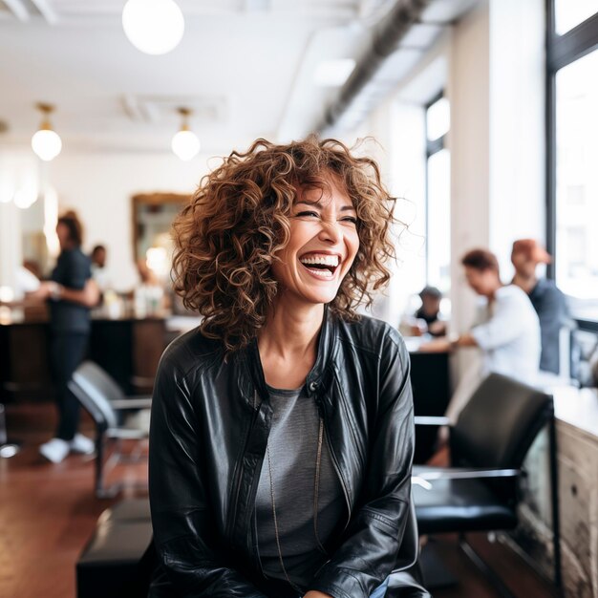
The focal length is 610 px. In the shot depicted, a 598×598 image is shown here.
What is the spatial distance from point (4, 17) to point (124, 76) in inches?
59.3

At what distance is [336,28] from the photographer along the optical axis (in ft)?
15.1

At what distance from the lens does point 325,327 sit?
1421 millimetres

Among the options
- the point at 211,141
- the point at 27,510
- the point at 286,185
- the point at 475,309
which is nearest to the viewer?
the point at 286,185

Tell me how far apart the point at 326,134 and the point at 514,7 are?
4.00m

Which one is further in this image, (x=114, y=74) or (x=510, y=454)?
(x=114, y=74)

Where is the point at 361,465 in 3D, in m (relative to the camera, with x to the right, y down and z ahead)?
(0.14, 0.37, 1.38)

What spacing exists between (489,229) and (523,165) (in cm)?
47

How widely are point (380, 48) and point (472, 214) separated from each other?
1404 millimetres

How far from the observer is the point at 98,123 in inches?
306

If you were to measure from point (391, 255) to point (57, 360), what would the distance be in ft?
11.9

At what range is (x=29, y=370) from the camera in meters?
5.26

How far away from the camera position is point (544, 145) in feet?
13.3

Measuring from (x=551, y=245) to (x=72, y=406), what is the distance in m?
3.52

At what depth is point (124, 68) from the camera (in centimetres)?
550

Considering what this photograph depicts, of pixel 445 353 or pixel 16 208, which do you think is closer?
pixel 445 353

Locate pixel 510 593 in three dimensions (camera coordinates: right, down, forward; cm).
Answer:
(81, 113, 235)

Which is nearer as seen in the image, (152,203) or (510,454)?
(510,454)

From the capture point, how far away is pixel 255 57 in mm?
5328

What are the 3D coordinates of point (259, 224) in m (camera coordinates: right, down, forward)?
(-0.08, -0.16, 1.31)

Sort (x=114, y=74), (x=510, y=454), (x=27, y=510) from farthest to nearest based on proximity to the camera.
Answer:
(x=114, y=74) > (x=27, y=510) > (x=510, y=454)

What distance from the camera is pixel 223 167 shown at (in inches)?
55.9

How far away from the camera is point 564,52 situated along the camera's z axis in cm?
378
